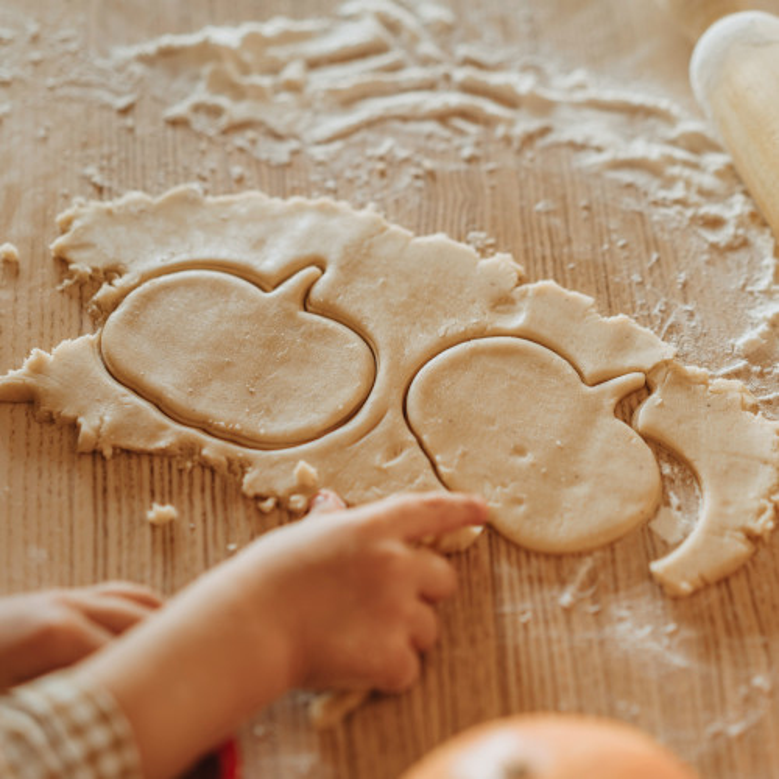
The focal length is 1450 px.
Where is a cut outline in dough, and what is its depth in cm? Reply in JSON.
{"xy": [265, 289], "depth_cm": 42.7}
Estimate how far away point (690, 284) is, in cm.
44.3
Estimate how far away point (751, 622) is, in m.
0.373
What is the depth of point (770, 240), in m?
0.453
